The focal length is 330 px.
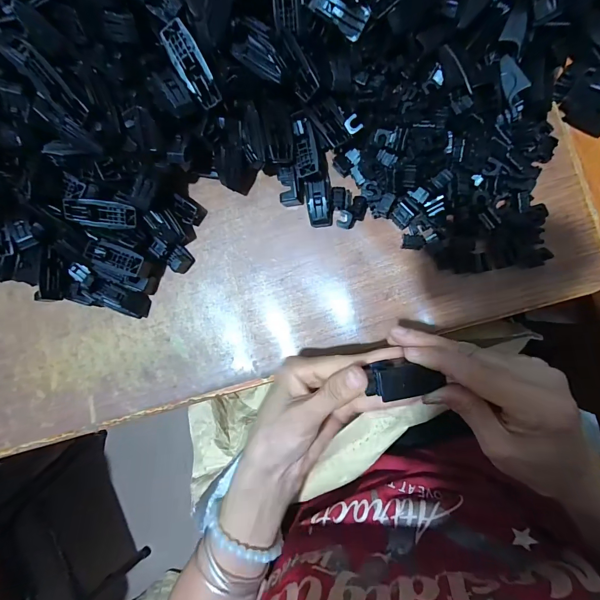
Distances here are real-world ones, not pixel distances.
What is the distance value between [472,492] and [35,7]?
1.630 ft

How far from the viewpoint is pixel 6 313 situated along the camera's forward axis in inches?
12.67

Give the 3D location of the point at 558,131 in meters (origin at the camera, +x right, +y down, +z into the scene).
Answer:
(0.206, -0.135, 0.267)

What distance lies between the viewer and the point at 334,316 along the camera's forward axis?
0.29 m

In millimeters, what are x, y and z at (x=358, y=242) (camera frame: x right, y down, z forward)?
(50, -49, 286)

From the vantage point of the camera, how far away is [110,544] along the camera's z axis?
83.7 centimetres

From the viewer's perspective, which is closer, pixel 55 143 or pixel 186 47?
pixel 186 47

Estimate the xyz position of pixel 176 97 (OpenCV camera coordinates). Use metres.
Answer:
(-0.085, -0.140, 0.231)

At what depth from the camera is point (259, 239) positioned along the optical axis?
0.975 feet

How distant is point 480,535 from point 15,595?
2.715ft

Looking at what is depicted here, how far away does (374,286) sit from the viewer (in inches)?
11.20

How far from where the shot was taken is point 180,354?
0.988ft

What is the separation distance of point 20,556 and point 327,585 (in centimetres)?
75.2

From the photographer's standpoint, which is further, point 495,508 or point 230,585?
point 495,508

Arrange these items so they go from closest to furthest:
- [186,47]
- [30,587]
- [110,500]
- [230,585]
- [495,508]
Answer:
[186,47], [230,585], [495,508], [30,587], [110,500]

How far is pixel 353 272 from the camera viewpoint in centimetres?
28.7

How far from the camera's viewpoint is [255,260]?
0.30 meters

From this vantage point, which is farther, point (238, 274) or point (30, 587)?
point (30, 587)

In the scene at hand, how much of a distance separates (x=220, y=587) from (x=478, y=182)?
36.2 cm

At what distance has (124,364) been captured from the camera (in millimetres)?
307

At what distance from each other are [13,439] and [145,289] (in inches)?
7.92

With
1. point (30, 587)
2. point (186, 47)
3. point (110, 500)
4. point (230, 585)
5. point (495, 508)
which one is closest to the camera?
point (186, 47)

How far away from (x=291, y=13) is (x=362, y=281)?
210 mm
